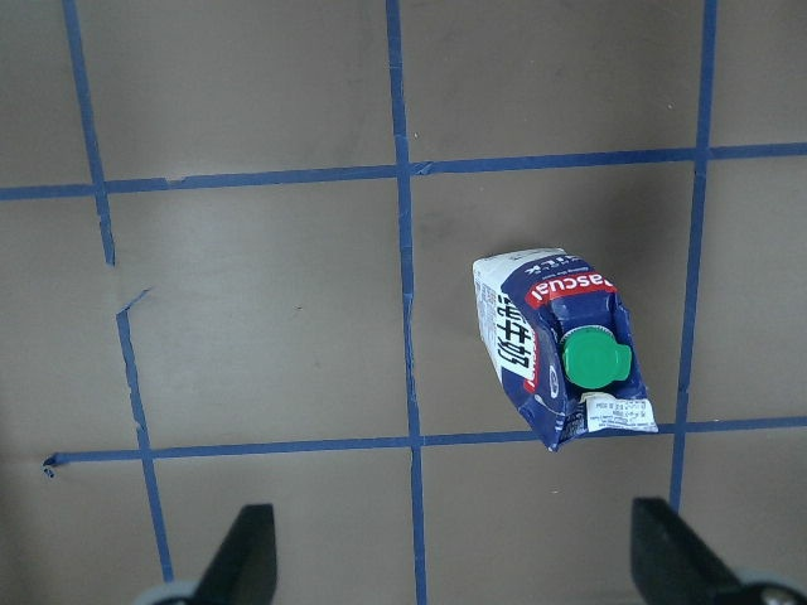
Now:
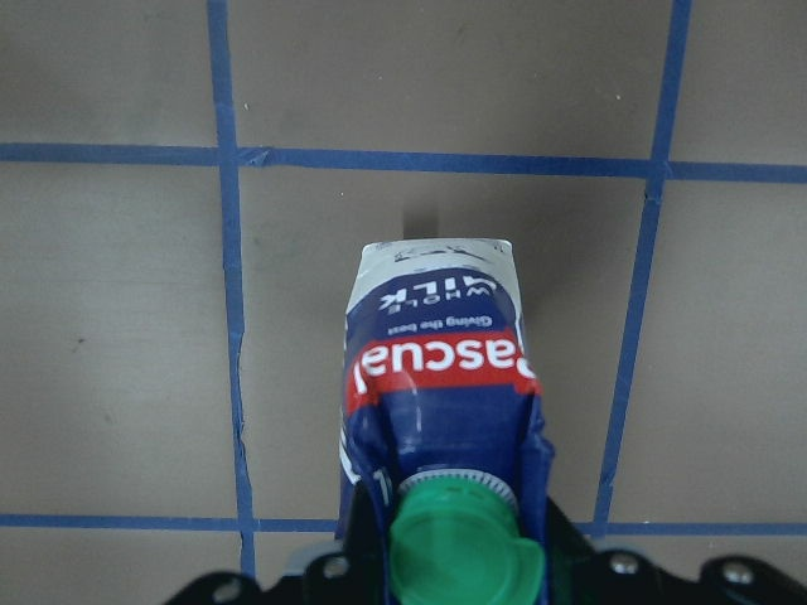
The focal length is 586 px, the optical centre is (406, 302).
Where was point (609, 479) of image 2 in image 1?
[685, 388]
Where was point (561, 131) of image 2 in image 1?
[632, 133]
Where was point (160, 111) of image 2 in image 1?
[357, 143]
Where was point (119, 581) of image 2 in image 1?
[320, 493]
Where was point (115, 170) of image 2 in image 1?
[326, 186]
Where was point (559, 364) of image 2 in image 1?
[641, 301]
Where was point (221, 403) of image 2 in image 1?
[397, 348]
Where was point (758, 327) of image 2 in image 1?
[786, 262]
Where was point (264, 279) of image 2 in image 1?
[427, 254]
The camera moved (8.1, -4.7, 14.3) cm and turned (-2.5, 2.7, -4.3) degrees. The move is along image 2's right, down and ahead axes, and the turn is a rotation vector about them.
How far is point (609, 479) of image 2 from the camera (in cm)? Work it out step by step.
In image 1: (685, 388)
Lens distortion: small
Without the rotation = (685, 388) rotated by (2.5, -2.7, 4.3) degrees = (644, 380)
Disparity in y = 380 - 479 = -99 px
Pixels from centre = 380 - 302 = 78 px
Depth = (focal length * move down - pixels from centre * move ahead) / disparity = (586 * (-4.7) - 78 * 14.3) / (-99) = (-2754.2 - 1115.4) / (-99) = -3869.6 / (-99) = 39.1 cm
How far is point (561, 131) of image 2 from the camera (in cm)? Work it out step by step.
In image 1: (632, 133)
Lens distortion: small
Without the rotation = (632, 133) rotated by (2.5, -2.7, 4.3) degrees = (616, 125)
Disparity in x = 616 - 561 = 55 px
Pixels from centre = 616 - 406 = 210 px
Depth = (focal length * move right - pixels from centre * move ahead) / disparity = (586 * 8.1 - 210 * 14.3) / 55 = (4746.6 - 3003) / 55 = 1743.6 / 55 = 31.7 cm
